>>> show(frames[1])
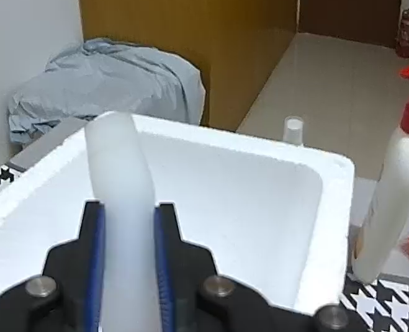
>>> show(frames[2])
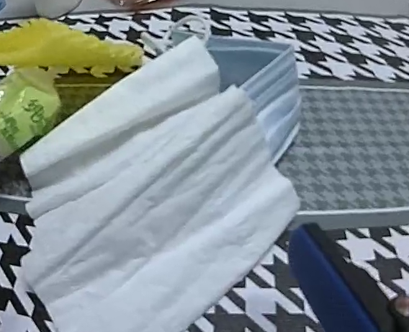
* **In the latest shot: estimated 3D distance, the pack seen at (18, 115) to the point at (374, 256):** 0.182 m
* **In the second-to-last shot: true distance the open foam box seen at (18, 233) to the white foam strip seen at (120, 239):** 0.089 m
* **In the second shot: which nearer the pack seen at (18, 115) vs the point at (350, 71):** the pack seen at (18, 115)
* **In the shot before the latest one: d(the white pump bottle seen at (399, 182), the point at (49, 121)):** 1.092 m
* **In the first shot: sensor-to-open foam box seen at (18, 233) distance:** 0.179 m
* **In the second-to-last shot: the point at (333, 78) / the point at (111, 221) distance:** 2.825 m
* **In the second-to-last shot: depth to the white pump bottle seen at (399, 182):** 0.274 m
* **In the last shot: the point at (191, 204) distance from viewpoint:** 0.155 m
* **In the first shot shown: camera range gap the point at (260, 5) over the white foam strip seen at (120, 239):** 1.887 m
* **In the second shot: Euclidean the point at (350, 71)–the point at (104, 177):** 0.198 m
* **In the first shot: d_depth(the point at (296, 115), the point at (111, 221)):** 2.071 m
